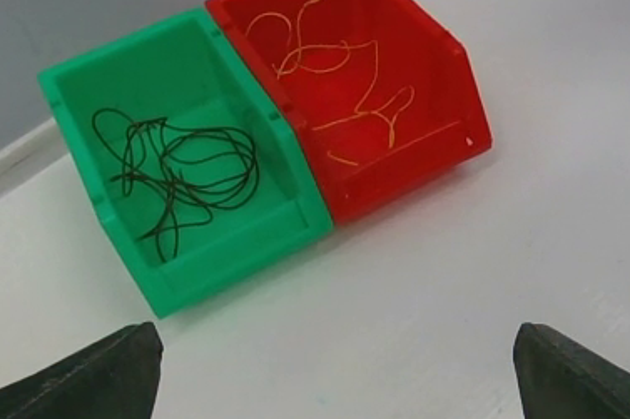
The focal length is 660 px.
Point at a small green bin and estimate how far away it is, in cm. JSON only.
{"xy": [177, 70], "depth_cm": 46.6}
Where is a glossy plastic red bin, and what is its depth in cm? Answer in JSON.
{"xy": [363, 171], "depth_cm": 40.7}
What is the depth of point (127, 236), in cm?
36.5
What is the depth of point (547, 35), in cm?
51.9
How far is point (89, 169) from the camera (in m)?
0.380
